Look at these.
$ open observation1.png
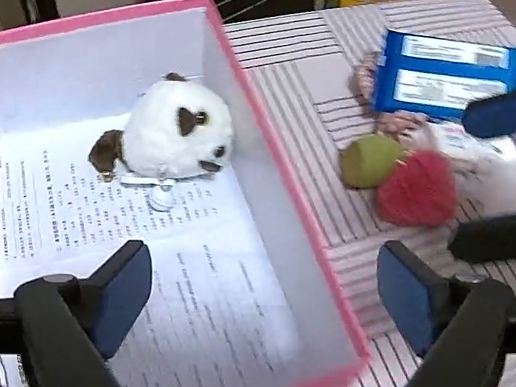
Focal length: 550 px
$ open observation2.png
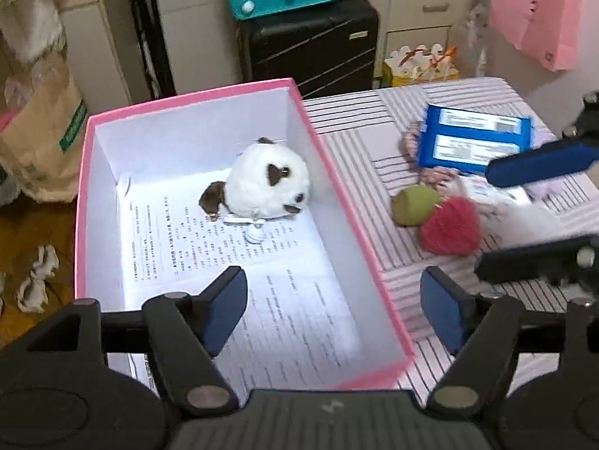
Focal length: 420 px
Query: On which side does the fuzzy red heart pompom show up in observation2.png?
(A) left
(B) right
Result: (B) right
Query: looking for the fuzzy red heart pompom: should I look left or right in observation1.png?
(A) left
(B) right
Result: (B) right
